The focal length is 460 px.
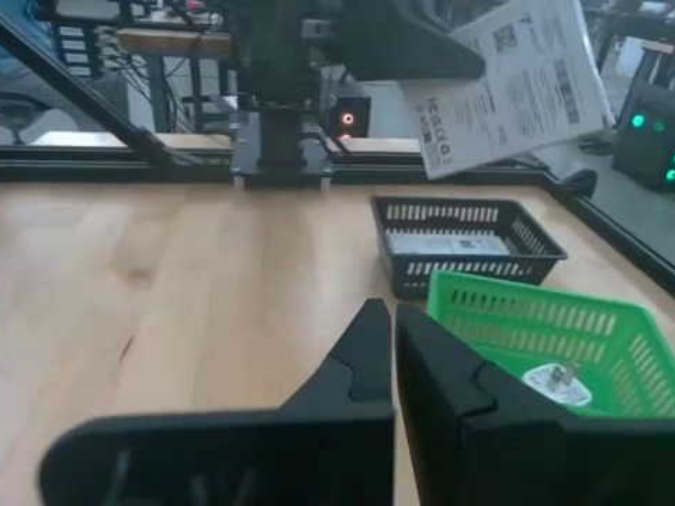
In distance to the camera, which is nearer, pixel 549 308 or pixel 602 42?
pixel 549 308

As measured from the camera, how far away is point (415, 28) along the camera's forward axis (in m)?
0.28

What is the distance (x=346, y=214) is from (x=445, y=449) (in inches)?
18.31

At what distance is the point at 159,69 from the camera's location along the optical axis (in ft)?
5.64

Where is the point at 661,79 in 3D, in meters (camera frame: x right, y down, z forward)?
(2.468, -1.321, 3.303)

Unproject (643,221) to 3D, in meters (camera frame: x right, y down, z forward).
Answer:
(1.776, -0.183, 2.534)

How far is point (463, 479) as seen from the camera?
0.204 feet

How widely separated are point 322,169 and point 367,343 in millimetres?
505

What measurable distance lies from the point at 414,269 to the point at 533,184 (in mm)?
362

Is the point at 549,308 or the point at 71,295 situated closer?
the point at 549,308

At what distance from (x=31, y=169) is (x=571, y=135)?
0.57 meters

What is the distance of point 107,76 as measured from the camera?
1775 mm

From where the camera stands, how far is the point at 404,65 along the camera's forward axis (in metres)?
0.29

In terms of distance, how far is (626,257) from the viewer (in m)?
0.48

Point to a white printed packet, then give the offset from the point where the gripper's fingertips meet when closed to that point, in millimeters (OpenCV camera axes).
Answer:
[512,76], offset (91, -127, 166)

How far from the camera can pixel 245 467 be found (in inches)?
1.39

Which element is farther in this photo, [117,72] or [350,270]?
[117,72]

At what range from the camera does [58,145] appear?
59.5 cm

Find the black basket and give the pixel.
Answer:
(470, 239)
